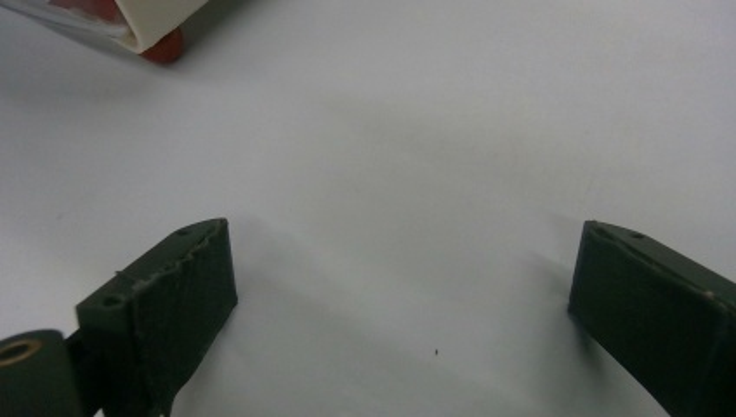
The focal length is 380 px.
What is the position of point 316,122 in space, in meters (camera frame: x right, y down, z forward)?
(-0.017, -0.030, 0.130)

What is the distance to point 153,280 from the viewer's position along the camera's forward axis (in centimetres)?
6.0

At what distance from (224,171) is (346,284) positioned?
0.177 feet

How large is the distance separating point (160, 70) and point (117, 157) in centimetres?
3.9

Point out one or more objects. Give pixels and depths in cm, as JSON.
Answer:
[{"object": "box", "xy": [148, 26], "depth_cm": 11.4}]

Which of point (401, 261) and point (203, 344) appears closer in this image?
point (203, 344)

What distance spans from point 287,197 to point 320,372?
5.2cm

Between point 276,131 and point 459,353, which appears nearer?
point 459,353

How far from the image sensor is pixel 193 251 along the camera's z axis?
7.0 centimetres

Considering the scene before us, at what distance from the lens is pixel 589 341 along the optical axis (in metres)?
0.10

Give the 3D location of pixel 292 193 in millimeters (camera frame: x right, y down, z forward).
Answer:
(-23, -4, 117)

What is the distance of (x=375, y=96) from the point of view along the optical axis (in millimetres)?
137

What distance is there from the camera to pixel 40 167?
0.12 meters

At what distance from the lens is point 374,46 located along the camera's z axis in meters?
0.15

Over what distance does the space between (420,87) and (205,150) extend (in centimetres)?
7.9

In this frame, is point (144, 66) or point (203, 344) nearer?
point (203, 344)

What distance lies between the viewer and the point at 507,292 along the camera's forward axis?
0.10 meters

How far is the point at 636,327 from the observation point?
6.9 cm
